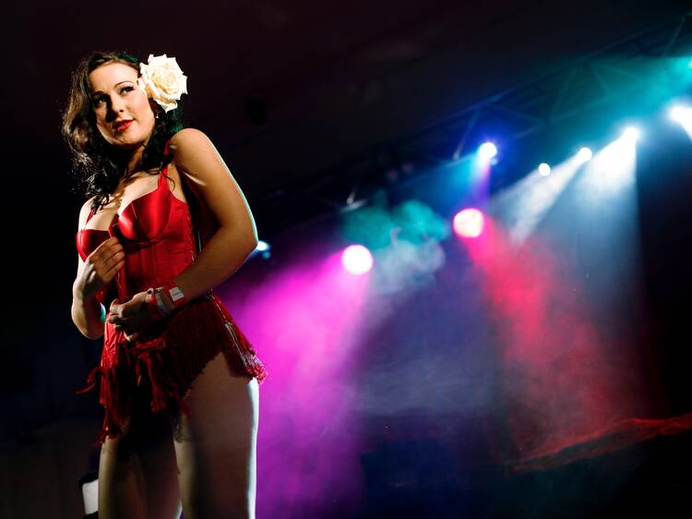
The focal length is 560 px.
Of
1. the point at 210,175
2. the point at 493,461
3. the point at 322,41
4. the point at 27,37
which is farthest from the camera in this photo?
the point at 493,461

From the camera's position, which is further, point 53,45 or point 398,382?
point 398,382

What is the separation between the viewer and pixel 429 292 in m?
6.85

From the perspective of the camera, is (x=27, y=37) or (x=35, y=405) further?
(x=35, y=405)

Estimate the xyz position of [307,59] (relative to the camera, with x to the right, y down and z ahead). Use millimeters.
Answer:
(-320, -1672, 4703)

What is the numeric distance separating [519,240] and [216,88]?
12.5 feet

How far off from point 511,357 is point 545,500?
267cm

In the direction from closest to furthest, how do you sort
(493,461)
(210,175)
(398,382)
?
1. (210,175)
2. (493,461)
3. (398,382)

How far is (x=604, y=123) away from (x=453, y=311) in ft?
8.60

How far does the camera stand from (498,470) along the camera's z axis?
482 cm

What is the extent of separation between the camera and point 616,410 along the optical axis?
18.7ft

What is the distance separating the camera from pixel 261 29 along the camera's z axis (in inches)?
164

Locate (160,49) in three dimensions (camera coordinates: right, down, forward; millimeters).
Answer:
(-1374, -1551, 4152)

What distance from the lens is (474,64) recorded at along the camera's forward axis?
5.27 meters

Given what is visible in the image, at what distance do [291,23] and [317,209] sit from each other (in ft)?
8.61

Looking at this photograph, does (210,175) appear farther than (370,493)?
No

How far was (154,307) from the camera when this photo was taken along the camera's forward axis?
1.03 metres

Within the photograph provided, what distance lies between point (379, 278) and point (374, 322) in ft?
1.82

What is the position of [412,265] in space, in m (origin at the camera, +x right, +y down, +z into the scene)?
(0.82, 0.07, 6.93)

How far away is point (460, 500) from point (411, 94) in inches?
145

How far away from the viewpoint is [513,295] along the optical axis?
6.51 metres

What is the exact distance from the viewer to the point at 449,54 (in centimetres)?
509

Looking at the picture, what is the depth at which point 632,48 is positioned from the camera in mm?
4766
